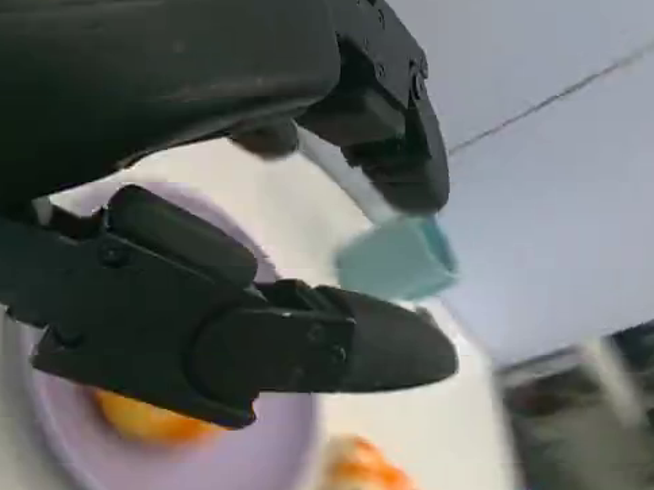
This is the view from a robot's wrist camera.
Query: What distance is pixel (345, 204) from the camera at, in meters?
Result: 0.654m
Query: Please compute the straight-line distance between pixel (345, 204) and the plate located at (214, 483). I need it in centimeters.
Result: 41.2cm
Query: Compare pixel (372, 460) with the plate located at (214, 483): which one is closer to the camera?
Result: The plate located at (214, 483)
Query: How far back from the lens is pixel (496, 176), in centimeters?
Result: 60.9cm
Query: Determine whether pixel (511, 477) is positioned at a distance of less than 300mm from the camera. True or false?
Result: False
